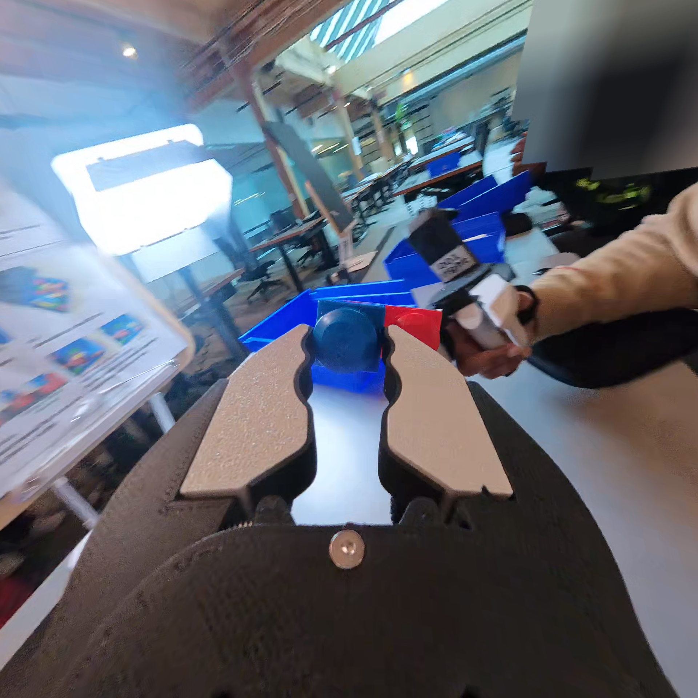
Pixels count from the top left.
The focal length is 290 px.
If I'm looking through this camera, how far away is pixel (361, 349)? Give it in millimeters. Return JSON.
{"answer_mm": 121}
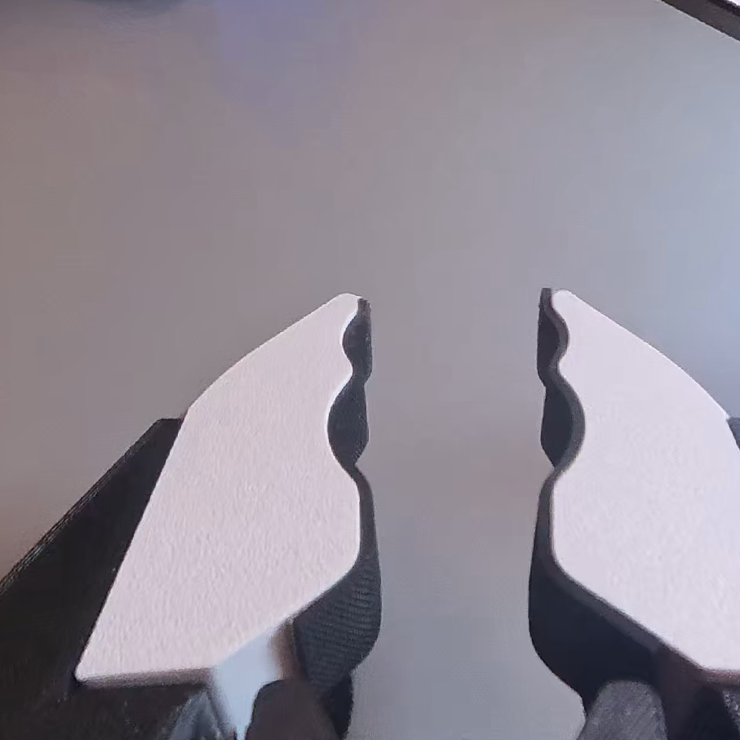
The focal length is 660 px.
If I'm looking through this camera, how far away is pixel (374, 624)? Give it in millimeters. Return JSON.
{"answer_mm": 79}
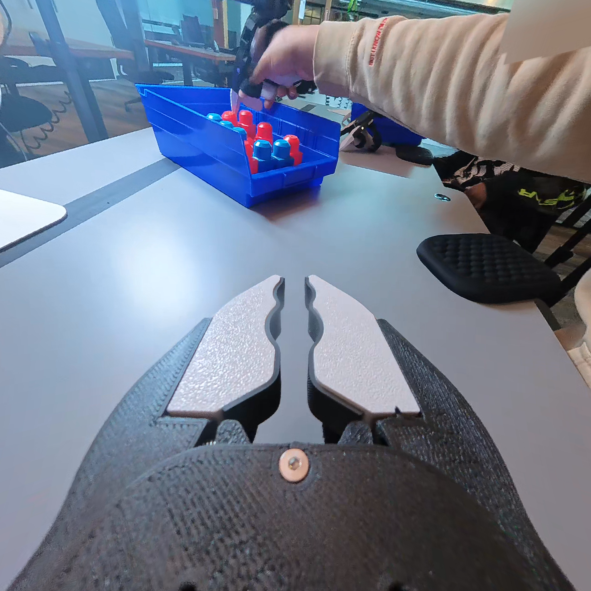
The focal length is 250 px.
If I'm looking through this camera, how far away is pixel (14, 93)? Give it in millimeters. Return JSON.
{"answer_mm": 1465}
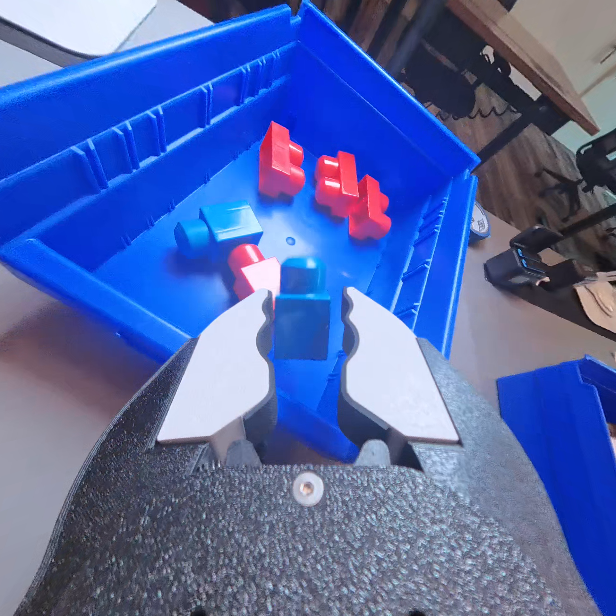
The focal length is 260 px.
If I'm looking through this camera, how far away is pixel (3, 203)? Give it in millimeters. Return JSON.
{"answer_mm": 107}
